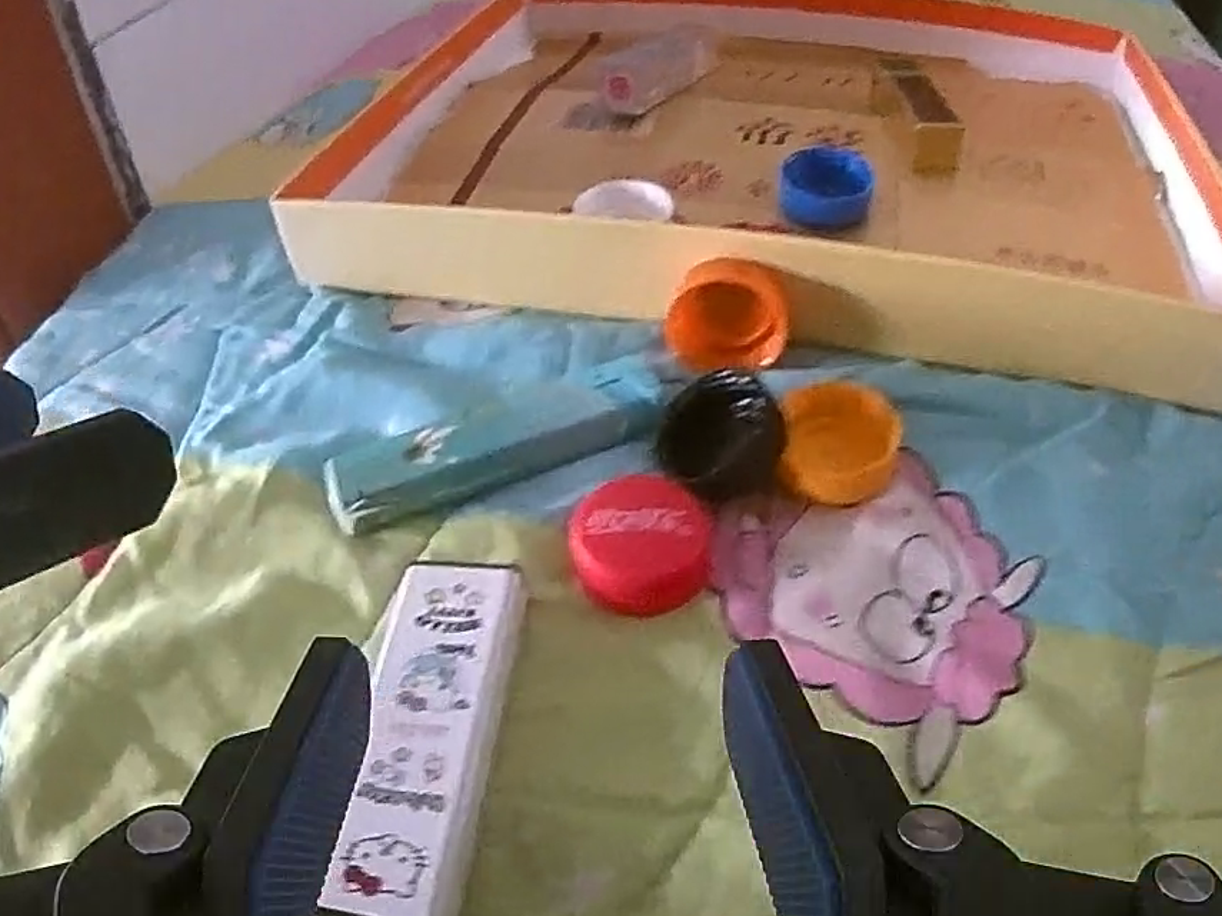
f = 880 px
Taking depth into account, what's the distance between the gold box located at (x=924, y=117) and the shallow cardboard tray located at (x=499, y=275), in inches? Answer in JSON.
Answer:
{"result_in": 6.2}
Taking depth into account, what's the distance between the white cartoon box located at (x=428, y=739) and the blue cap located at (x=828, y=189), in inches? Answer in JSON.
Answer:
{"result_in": 8.4}
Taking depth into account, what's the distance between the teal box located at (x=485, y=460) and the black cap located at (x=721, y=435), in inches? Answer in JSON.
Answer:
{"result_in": 2.1}
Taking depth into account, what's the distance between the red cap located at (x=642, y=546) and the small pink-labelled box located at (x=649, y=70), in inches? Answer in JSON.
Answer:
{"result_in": 8.3}
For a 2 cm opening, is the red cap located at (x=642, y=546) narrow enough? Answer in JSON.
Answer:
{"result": false}
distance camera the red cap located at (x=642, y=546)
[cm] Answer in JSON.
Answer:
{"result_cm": 17.6}
